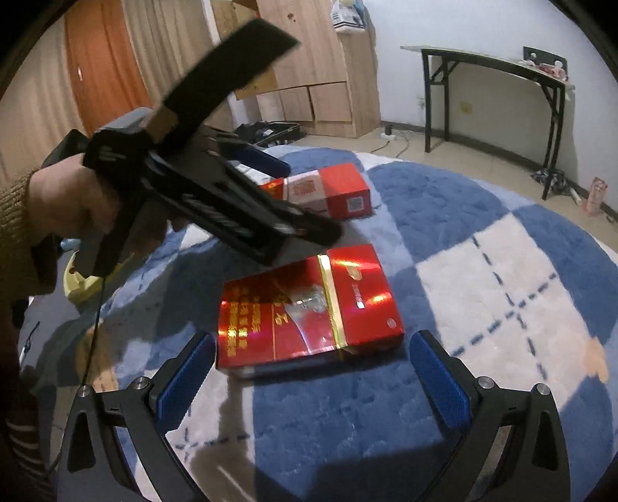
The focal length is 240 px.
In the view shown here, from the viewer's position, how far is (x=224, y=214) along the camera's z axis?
4.16 inches

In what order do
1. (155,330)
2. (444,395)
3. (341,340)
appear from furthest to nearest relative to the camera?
(155,330) → (341,340) → (444,395)

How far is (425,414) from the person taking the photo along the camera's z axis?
7.7cm

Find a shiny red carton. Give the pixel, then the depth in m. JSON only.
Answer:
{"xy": [309, 309], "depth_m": 0.108}

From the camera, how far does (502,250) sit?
116 millimetres

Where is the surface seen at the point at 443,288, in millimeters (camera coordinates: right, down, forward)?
(76, 15, 114)

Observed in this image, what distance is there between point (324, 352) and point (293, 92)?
6.153 feet

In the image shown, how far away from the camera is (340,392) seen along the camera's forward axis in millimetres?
95

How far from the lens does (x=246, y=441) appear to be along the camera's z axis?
8.5 cm

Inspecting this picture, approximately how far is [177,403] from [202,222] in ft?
0.259

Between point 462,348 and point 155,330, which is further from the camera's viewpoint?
point 155,330

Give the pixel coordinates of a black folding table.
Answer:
[493,62]

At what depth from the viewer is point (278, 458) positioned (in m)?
0.078

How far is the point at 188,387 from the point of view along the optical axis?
0.075 metres

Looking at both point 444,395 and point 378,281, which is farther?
point 378,281

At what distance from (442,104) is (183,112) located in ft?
6.024

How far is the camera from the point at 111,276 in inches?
7.91

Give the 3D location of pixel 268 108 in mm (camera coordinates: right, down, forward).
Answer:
(-301, -1254, 1641)

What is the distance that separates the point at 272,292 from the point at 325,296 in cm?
2.8
